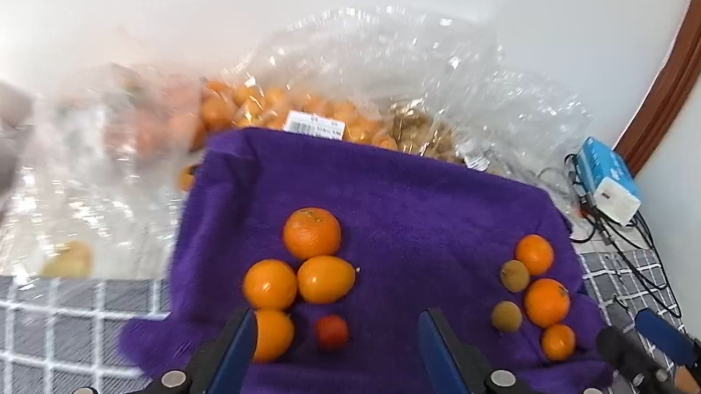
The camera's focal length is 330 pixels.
What's the minimum gripper opening that fits around the small red fruit located at (330, 330) (centimetres)?
Answer: ~2 cm
Need the farther of the large orange fruit located at (312, 230) and the small red fruit located at (330, 330) from the camera.
Answer: the large orange fruit
Give the depth of the oval orange fruit located at (270, 284) relative to the camera. [centimetres]
Answer: ~20 cm
Measure the straight-line distance from the small red fruit located at (330, 330) to the purple towel located at (431, 230). [centimetres]
Answer: ~14 cm
Tell me how far into the scene the purple towel sits, measured from the camera. [centimetres]
Answer: ~29 cm
